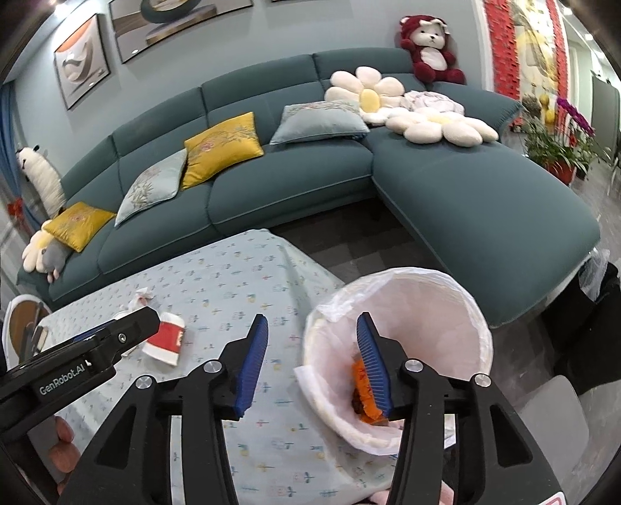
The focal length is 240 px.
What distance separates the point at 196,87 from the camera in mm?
1068

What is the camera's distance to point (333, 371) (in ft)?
1.051

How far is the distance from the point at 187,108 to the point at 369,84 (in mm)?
1106

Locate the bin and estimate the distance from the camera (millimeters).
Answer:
(408, 311), 389 millimeters

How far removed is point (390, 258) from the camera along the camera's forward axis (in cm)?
99.3

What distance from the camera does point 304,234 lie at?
3.987ft

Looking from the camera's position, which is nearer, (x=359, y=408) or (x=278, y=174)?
(x=359, y=408)

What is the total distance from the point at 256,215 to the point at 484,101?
4.594 ft

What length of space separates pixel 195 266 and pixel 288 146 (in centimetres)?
73.2

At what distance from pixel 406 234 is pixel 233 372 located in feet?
3.661

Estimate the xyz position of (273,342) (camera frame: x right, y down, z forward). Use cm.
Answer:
(-5.7, 11.9, 34.0)

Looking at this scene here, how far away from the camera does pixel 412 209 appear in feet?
2.175

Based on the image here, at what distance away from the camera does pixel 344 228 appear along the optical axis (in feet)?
3.895

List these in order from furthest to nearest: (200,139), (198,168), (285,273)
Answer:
(200,139) → (198,168) → (285,273)

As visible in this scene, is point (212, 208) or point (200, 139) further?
point (200, 139)

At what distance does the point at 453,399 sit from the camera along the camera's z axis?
0.202 feet

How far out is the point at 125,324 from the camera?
0.108m

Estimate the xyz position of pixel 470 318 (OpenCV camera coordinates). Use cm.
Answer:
(21.9, 7.9, 27.3)
